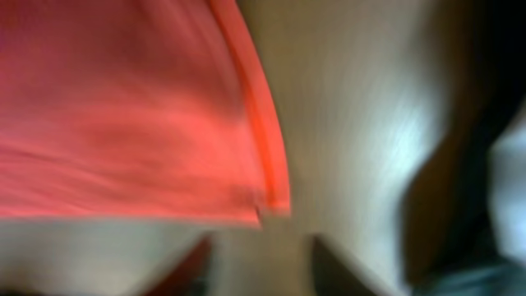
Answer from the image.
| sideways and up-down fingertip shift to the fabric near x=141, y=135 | 6.5 cm to the left, then 1.7 cm up |
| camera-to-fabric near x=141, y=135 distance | 14.6 cm |
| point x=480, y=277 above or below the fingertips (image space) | below |
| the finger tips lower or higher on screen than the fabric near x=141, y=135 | lower |
